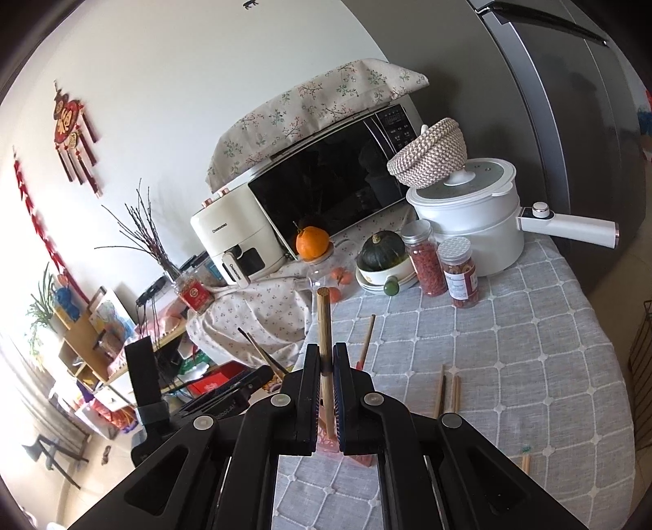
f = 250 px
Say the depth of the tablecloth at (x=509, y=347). 300 mm.
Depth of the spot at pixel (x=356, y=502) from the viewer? 241 mm.
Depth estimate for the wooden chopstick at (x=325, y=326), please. 115 mm.
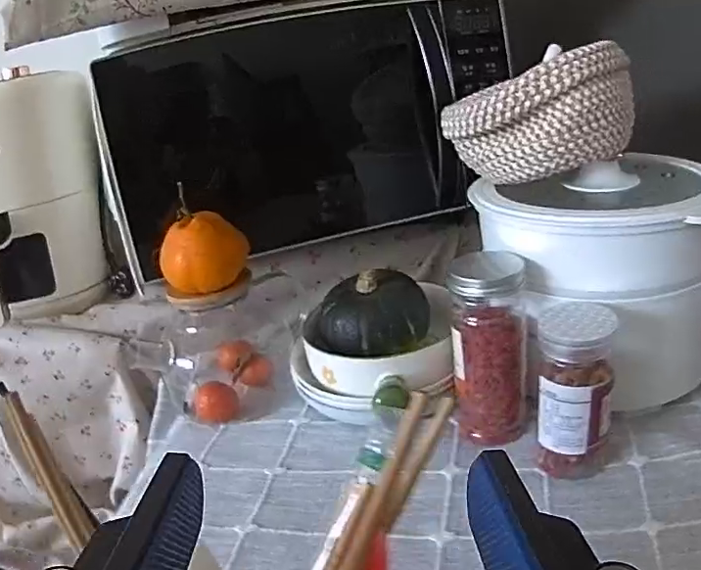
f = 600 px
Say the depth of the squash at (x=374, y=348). 507 mm.
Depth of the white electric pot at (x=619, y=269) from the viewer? 404 mm.
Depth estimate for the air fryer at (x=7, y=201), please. 590 mm.
